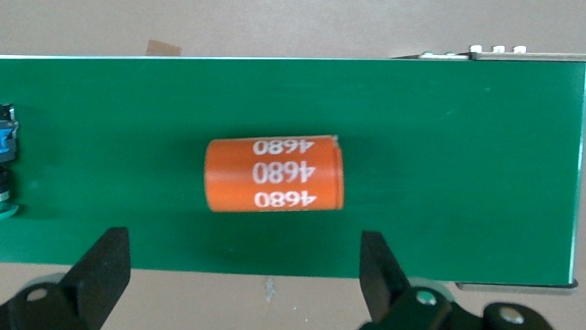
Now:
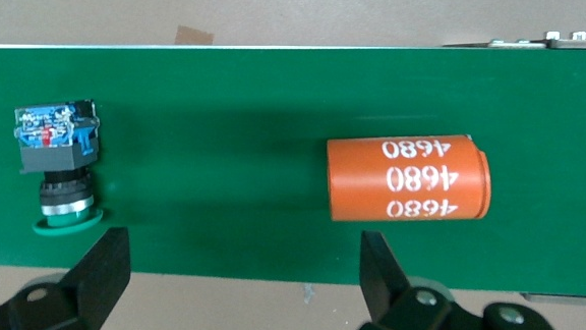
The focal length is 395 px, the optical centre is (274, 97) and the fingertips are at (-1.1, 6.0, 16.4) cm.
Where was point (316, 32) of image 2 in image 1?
[275, 45]
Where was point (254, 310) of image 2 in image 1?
[218, 307]
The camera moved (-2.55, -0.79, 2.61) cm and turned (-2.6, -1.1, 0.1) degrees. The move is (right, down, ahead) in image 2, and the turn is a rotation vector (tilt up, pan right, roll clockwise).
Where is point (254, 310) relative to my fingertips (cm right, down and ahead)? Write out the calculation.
Match in image 1: (218, 307)
Lens distortion: small
With the camera's turn undone = (218, 307) rotated by (2.6, 1.1, -0.1) degrees = (227, 284)
Disparity in x = 227 - 254 = -27 px
Pixels from centre = 227 - 274 = -47 px
Depth = (focal length · move right - pixels from centre · move ahead) / disparity = (395 · (-2.55) - (-47) · 2.61) / (-27) = (-1007.25 - (-122.67)) / (-27) = -884.58 / (-27) = 32.8 cm
Right of the camera ≈ -1.6 cm
Down from the camera ≈ 17.8 cm
Offset = (right, down, depth) - fingertips = (-1.6, 17.8, 32.8) - (-1.1, 6.0, 16.4) = (-0.5, 11.8, 16.4) cm
Between the fingers? no
